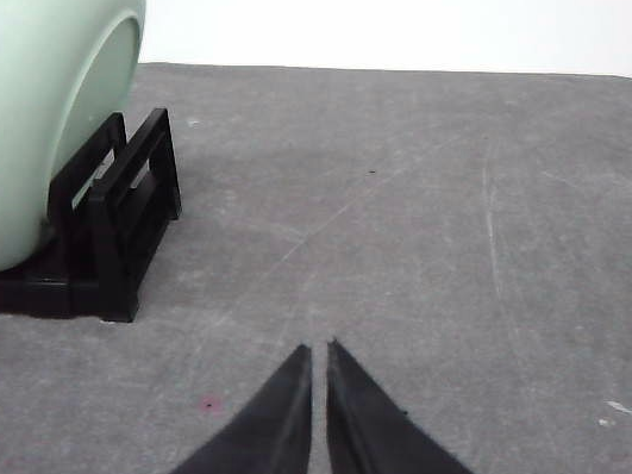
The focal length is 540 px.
Q: Quick one: depth of pixel (396, 137) in inches? Digits only.
A: 20.2
Q: Quick one: depth of pixel (342, 322) in inches? Digits only.
A: 11.8
Q: Quick one: depth of pixel (68, 234) in inches? Digits only.
A: 11.0
Q: Quick one: depth of pixel (14, 73) in inches? Digits only.
A: 8.2
Q: Quick one: depth of pixel (352, 58) in inches? Digits only.
A: 26.9
Q: Quick one: depth of pixel (314, 382) in inches? Digits only.
A: 10.4
Q: Compute the depth of pixel (35, 68) in camera coordinates. Measure in inches. Digits only.
A: 8.4
Q: Tell me the distance between pixel (35, 68) and pixel (14, 73). Measure in inches. Digits only.
A: 0.3
